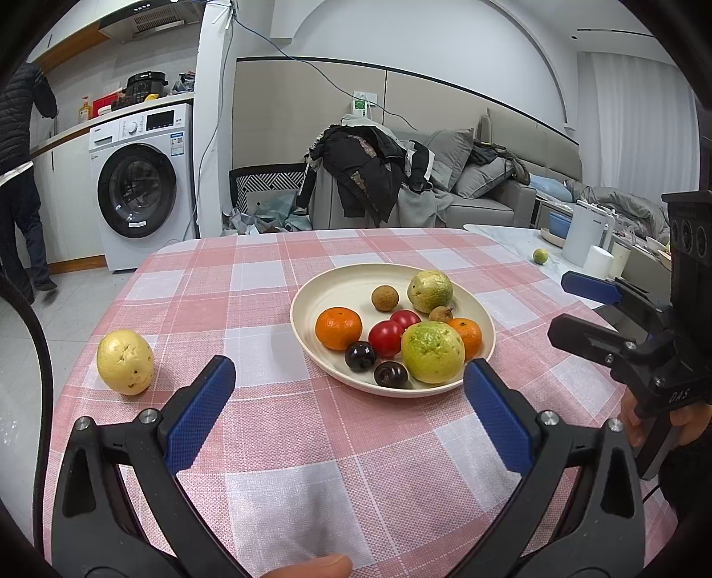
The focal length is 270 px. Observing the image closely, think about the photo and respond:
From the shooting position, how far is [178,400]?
7.1 cm

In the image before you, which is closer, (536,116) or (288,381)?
(288,381)

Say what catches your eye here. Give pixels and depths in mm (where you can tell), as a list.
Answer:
- yellow guava (125, 362): 134 mm
- washing machine (143, 187): 1105 mm
- small green lime (539, 255): 668 mm
- cream plate (329, 285): 307 mm
- cluttered sofa (445, 187): 1311 mm
- white kettle (583, 231)

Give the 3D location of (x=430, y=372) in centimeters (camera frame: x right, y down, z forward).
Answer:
(5.9, 6.8, 18.4)

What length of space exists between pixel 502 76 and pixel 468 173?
137.5 cm

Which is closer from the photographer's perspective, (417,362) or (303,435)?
(303,435)

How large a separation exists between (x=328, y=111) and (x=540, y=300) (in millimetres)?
1727

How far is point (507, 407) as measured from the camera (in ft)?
0.231

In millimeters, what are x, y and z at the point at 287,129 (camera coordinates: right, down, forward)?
(-392, -968, 1559)

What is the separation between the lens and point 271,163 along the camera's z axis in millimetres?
1646

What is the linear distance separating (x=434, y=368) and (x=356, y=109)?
71.64 inches

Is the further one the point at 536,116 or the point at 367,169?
the point at 536,116

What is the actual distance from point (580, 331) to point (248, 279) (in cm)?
34.1

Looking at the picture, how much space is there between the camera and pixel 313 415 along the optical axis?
6.93 inches

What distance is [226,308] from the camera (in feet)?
0.916

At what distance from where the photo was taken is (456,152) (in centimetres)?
139.3

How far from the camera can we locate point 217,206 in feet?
3.940

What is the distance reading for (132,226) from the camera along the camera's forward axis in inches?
39.46
